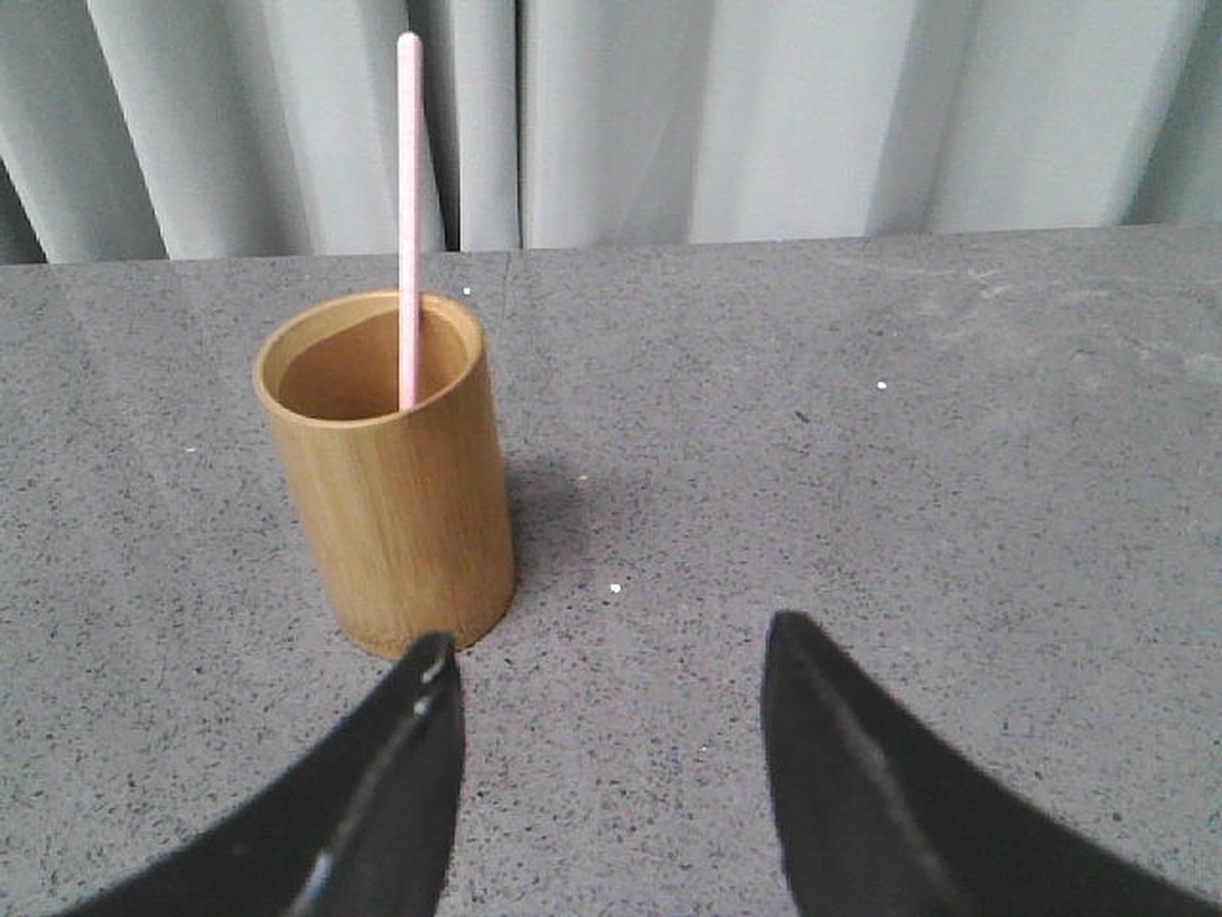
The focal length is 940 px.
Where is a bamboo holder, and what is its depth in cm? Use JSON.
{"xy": [396, 488], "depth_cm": 31.8}
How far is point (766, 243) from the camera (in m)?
0.64
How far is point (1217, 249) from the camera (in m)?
0.62
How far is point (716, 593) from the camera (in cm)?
41.1
